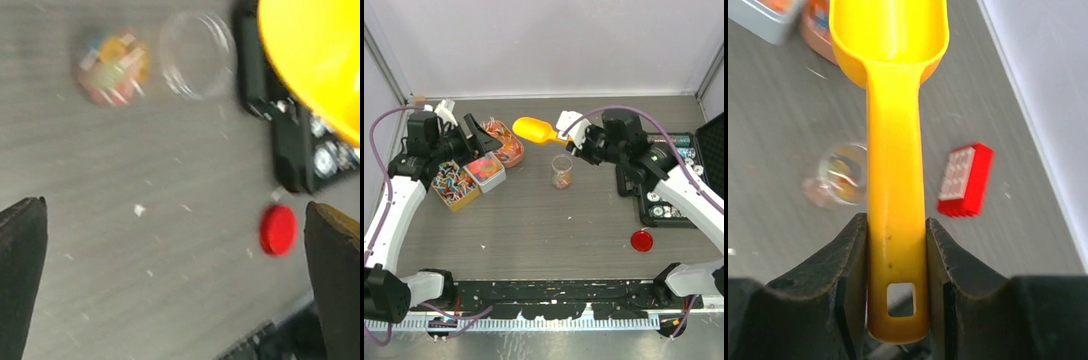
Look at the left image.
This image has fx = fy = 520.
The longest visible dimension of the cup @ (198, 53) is 13.1cm.
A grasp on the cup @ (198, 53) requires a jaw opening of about 7.0cm.
